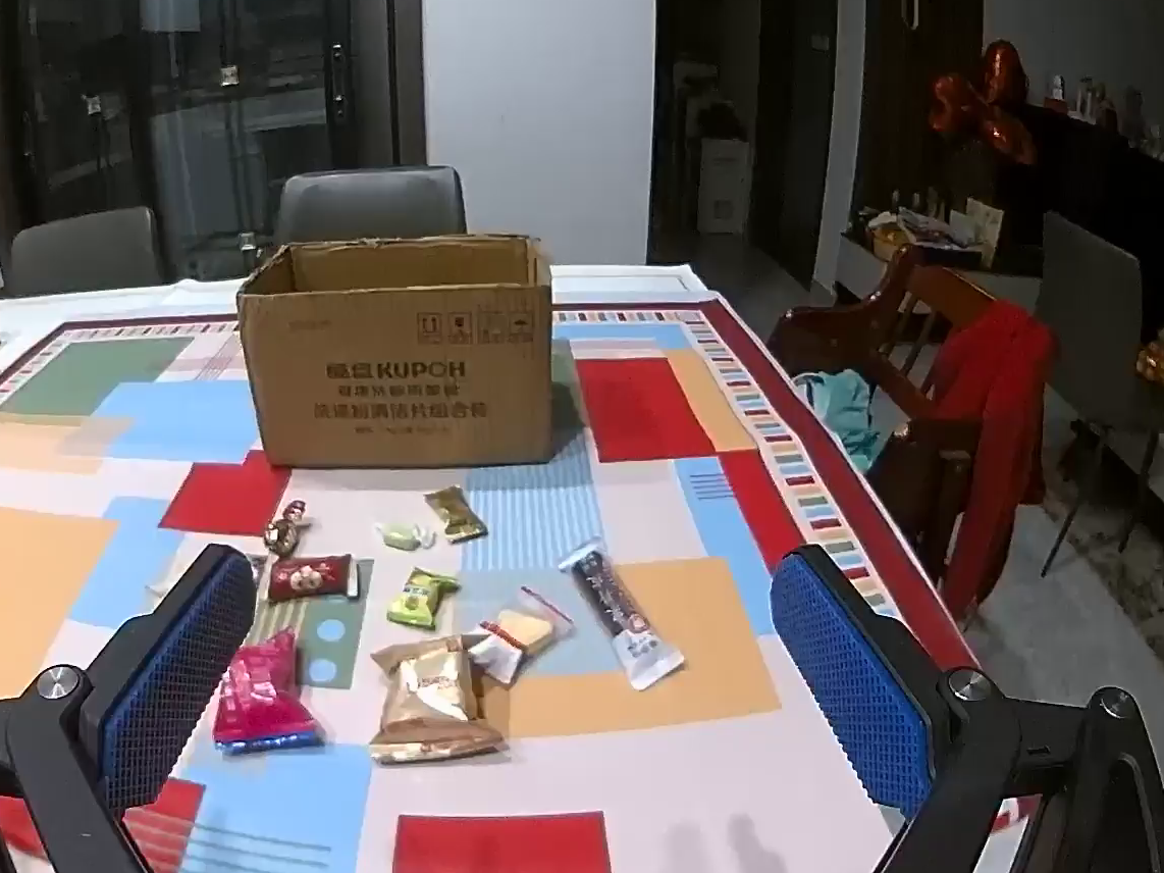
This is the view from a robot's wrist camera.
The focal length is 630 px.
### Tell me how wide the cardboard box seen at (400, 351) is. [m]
0.226

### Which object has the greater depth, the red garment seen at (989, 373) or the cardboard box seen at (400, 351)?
red garment

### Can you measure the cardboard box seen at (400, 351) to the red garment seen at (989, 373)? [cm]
68.2

